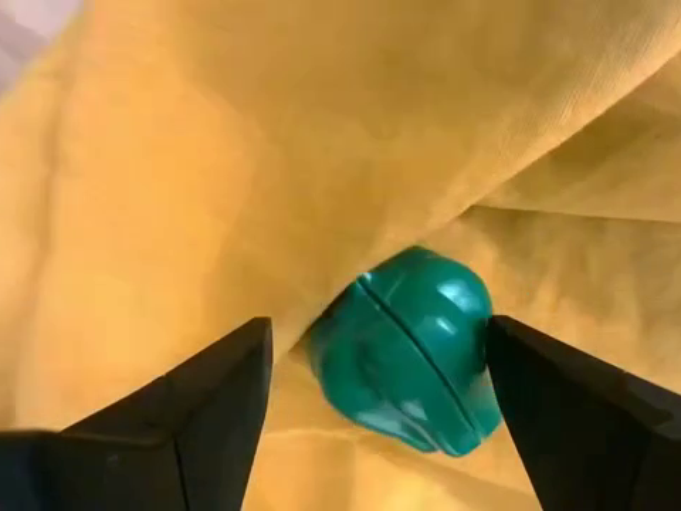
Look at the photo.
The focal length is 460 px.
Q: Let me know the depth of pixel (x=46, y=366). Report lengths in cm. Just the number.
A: 12.6
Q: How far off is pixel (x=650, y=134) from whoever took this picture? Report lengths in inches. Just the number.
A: 4.1
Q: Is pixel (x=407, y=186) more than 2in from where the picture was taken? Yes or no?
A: Yes.
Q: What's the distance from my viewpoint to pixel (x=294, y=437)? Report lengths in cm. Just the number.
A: 16.3
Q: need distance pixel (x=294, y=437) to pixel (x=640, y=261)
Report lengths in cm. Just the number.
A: 12.4
